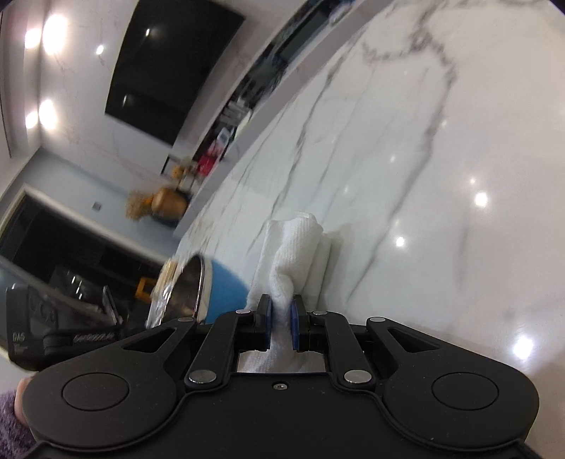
which is nearer, the point at 405,340 or the point at 186,163
the point at 405,340
Find the depth of the point at 201,28.
about 4.0 feet
At what distance from the camera does the point at 429,161 appear?
about 0.5 feet
